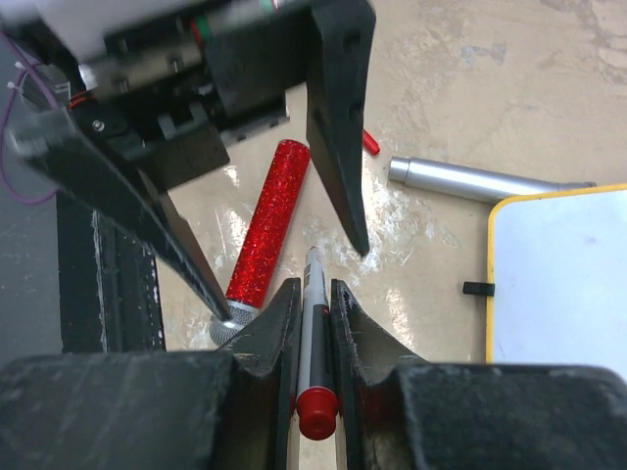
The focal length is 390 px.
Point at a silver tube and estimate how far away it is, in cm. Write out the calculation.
Pixel: (480, 181)
Edges: (488, 203), (493, 171)
Size in pixels = sqrt((493 - 488)**2 + (203 - 171)**2) = 32 px
Real size ~ 3.4 cm
Depth = focal length * real size / size in pixels = 390 * 3.4 / 32 = 41.4 cm
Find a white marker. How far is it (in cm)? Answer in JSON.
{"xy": [313, 294], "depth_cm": 14.3}
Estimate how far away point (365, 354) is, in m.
0.08
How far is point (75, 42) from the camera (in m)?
0.11
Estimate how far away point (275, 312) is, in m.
0.11
